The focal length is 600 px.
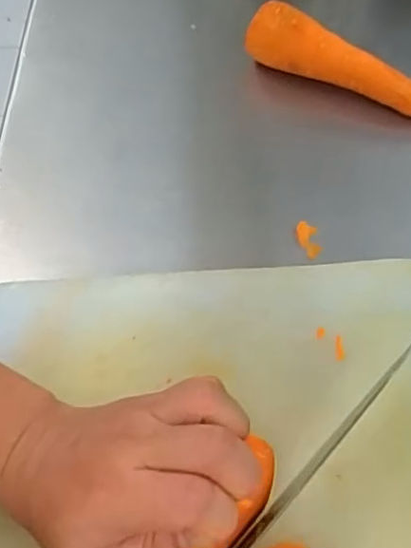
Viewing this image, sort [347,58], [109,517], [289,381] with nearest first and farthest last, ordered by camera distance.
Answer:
[109,517] < [289,381] < [347,58]

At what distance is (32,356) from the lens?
38.5 centimetres

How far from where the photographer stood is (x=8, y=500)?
305 millimetres

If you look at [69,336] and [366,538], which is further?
[69,336]

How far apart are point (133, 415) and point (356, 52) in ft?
1.225

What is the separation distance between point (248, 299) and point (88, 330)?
0.337 ft

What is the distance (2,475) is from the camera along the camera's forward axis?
1.003ft

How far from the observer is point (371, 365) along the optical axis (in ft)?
1.216

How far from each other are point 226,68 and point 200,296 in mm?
276

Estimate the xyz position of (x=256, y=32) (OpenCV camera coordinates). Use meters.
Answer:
(0.047, -0.221, 0.528)

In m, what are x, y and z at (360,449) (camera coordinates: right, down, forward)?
(0.089, 0.099, 0.350)

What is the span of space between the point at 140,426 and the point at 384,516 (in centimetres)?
15.3

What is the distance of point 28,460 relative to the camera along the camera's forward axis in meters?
0.303

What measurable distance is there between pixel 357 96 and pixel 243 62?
118mm

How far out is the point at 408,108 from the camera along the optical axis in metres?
0.517

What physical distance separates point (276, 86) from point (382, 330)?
0.278m

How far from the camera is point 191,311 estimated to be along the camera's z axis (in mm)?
398

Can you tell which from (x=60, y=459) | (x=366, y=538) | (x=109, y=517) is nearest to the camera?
(x=109, y=517)

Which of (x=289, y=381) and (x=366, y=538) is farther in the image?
(x=289, y=381)

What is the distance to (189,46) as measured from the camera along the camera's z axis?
602 mm

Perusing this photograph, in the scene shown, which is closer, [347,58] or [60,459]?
[60,459]

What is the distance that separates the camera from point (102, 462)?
27.9 cm

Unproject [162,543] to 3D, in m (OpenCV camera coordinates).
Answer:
(-0.018, 0.116, 0.279)
